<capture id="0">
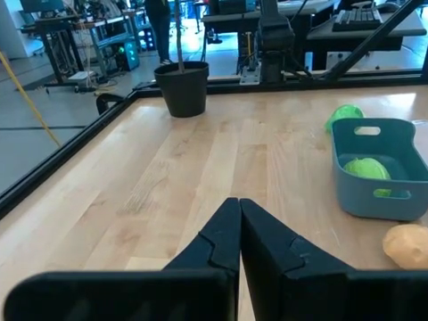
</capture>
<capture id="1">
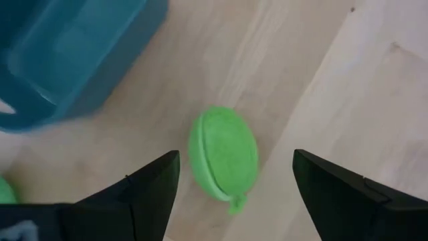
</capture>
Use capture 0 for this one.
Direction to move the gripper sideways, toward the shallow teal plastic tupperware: right.
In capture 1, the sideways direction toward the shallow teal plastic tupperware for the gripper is left.
